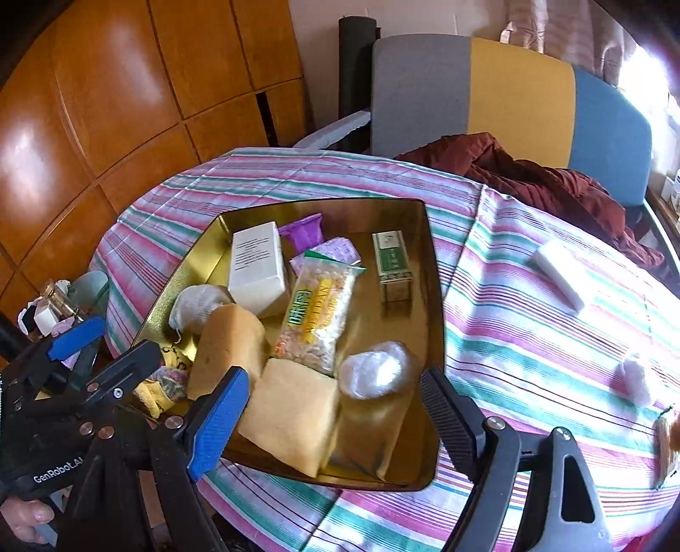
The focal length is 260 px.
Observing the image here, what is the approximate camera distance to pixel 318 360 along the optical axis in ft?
0.66

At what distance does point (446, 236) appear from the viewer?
300 mm

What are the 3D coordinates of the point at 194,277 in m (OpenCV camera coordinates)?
(-0.177, -0.024, 0.296)

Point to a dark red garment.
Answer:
(553, 183)

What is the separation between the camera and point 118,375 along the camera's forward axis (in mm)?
88

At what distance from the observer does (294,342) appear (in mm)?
209

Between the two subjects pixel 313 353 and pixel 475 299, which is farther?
pixel 475 299

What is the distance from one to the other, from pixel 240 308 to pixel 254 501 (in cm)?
16.1

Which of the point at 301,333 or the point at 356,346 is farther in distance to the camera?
the point at 356,346

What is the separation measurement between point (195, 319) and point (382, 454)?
20.8 centimetres

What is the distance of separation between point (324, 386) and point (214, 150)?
1070mm

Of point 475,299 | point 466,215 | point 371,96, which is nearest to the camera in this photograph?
point 475,299

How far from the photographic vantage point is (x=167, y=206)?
537mm

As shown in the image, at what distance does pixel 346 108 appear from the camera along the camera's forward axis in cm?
91.6

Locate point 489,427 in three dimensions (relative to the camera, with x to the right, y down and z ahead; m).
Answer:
(0.050, 0.042, 0.066)

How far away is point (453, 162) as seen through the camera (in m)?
0.46

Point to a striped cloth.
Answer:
(531, 340)

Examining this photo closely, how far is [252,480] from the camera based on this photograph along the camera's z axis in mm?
163

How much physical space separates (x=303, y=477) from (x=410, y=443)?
9.0 cm

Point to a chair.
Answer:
(510,94)
